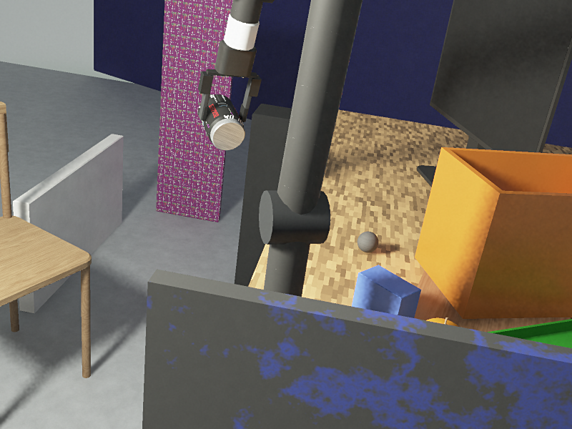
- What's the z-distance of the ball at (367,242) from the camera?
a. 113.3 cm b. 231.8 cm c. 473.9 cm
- a
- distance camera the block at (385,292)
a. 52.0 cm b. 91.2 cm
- b
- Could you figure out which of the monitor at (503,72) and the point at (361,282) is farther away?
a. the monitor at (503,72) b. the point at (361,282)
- a
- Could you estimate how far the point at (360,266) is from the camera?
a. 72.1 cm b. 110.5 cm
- b
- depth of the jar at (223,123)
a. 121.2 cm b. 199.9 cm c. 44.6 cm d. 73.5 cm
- a
